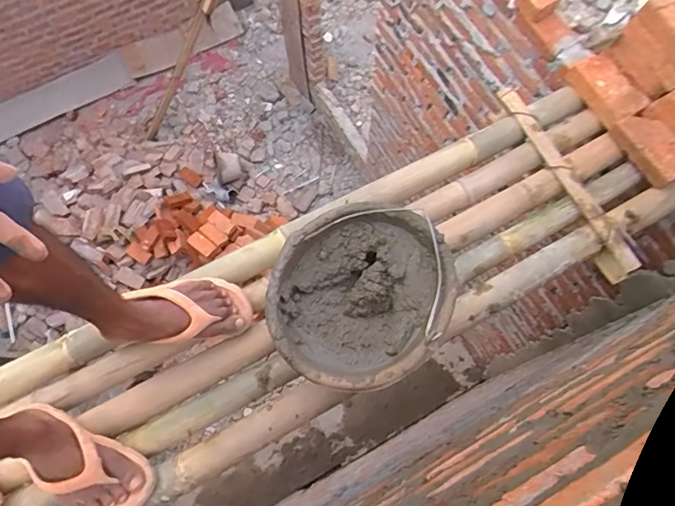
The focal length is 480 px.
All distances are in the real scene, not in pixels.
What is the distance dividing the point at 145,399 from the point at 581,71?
1.102m

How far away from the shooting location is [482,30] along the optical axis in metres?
1.389

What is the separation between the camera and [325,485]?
8.122 feet

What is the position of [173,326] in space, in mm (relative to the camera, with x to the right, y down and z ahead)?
(-273, 123, 791)

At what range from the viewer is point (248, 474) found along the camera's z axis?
2570 mm

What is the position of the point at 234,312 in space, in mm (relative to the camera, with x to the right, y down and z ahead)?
(-184, 106, 850)

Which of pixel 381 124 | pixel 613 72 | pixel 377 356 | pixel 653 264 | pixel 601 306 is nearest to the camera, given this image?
pixel 377 356

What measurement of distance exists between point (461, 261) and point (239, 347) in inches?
17.82

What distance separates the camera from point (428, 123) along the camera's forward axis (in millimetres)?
1926

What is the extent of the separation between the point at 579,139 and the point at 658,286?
1.593 feet

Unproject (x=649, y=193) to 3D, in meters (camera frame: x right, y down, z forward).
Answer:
(0.640, -0.122, 0.976)

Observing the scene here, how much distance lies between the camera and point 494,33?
1359 millimetres

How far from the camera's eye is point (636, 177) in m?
0.979

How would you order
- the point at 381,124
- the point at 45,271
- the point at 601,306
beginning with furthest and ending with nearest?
the point at 381,124 > the point at 601,306 > the point at 45,271

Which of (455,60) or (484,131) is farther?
(455,60)

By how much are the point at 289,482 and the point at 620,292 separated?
6.276 ft

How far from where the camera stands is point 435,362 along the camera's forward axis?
9.146 ft

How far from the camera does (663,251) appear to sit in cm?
114.2

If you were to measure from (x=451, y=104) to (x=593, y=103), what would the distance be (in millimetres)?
754

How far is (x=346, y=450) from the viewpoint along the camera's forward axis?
2.563 meters

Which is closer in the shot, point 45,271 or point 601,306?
point 45,271

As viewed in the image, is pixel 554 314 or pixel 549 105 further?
pixel 554 314

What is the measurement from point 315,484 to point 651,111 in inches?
88.76
